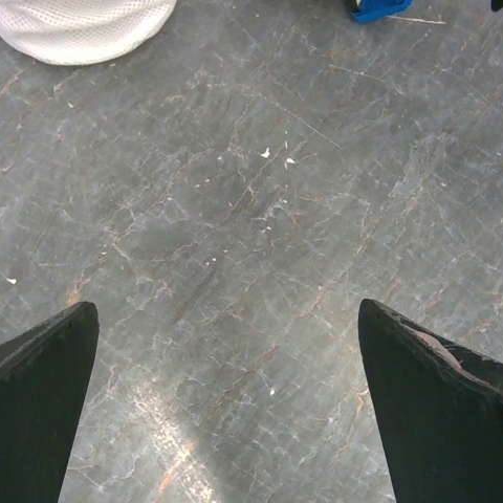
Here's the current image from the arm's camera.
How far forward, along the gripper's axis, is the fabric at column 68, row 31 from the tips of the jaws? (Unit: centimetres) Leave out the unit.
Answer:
33.0
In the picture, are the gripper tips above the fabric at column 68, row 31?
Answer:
no
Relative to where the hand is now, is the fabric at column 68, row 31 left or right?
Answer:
left
